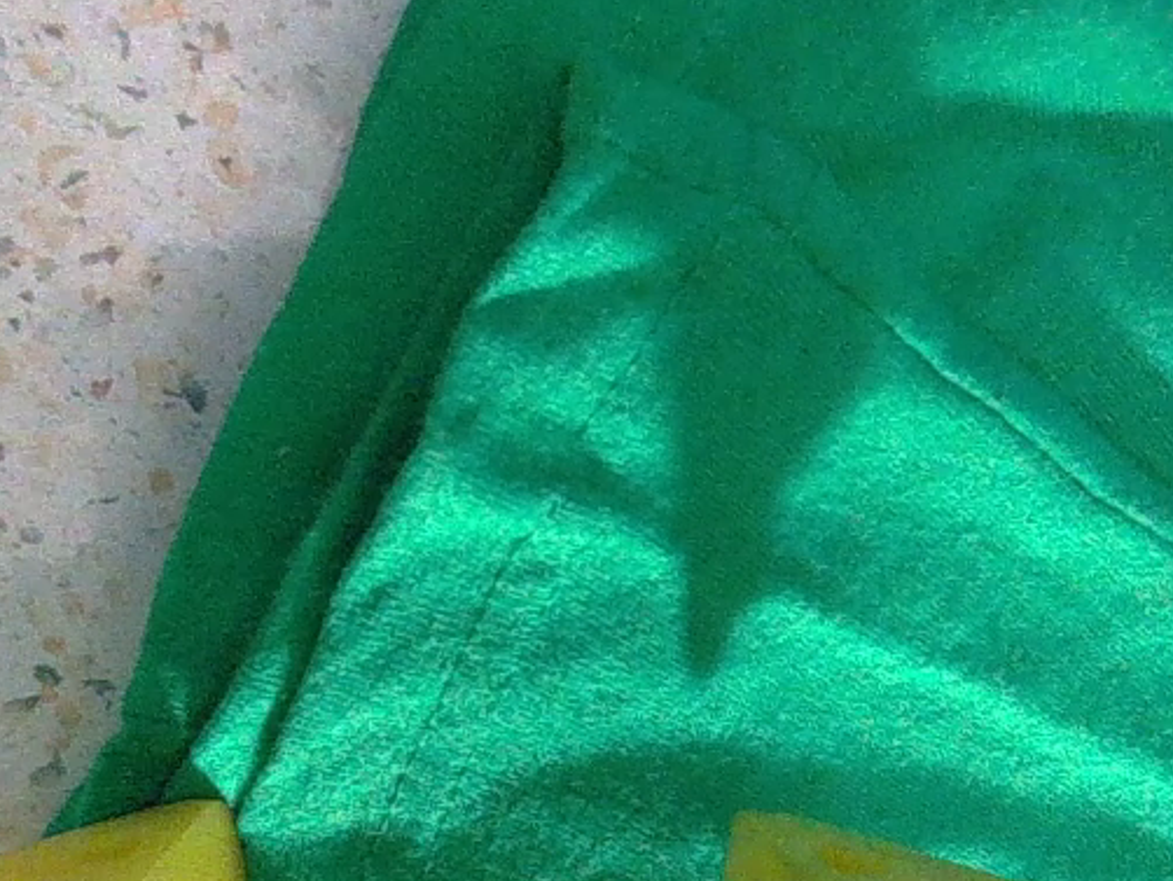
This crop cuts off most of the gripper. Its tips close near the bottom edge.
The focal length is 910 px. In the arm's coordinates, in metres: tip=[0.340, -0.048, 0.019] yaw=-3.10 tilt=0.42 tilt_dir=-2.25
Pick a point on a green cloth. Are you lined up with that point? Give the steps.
Green cloth: pixel (713, 442)
Spot straight below the gripper: (454, 820)
Gap right in the image ≈ 0.030 m
Gap up in the image ≈ 0.041 m
Image right, in the arm's axes = (cos(yaw), sin(yaw)) = (cos(-3.10), sin(-3.10)) = (-0.999, -0.042)
Image up, in the arm's axes = (-sin(yaw), cos(yaw)) = (0.042, -0.999)
Move = gap right * image right + gap up * image up = 0.030 * (-0.999, -0.042) + 0.041 * (0.042, -0.999) = (-0.028, -0.042) m
Target = tip + move = (0.340, -0.048) + (-0.028, -0.042) = (0.312, -0.090) m
Length of the move = sqrt((-0.028)^2 + (-0.042)^2) = 0.050 m
Lined up (within 0.02 m)? 0.050 >= 0.02, so no
